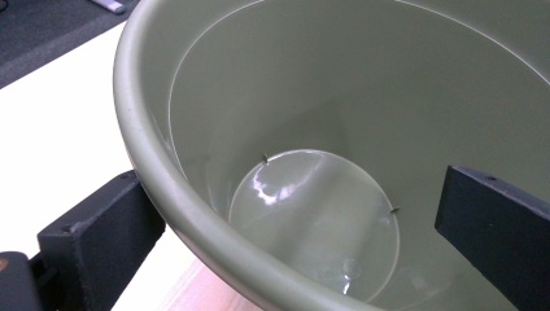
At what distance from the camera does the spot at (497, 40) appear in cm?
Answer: 16.3
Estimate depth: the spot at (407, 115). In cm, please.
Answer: 19.2
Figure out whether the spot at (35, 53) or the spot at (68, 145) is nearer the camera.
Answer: spot at (68, 145)
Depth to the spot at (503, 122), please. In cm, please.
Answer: 16.6
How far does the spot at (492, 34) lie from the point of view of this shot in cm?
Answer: 16.4
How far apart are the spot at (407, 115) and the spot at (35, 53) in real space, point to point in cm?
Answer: 174.9
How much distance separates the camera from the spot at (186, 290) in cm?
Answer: 23.3
